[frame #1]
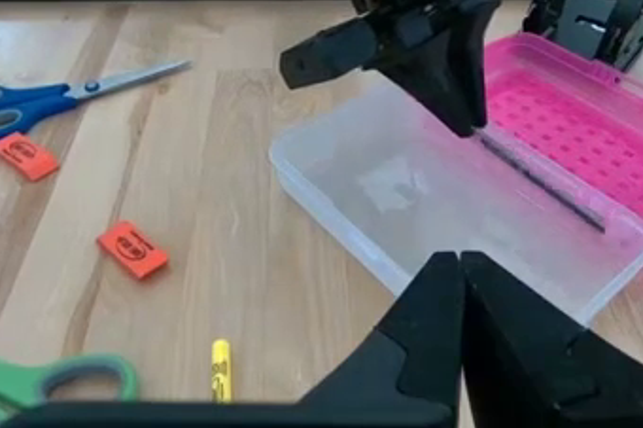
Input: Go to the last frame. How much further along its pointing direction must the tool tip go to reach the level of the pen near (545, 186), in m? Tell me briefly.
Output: Around 0.26 m forward.
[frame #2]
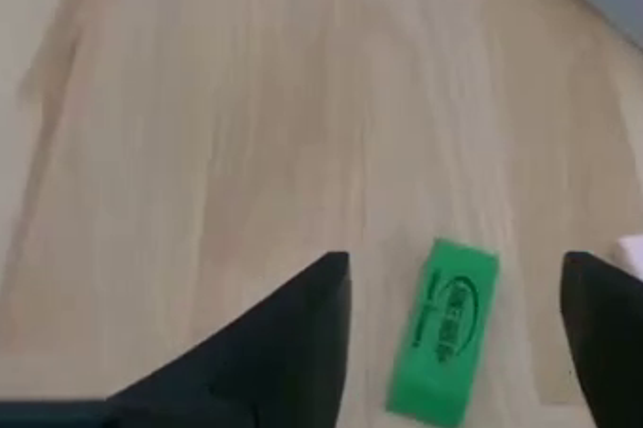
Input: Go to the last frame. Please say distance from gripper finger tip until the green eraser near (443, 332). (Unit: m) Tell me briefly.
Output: It's 0.06 m.
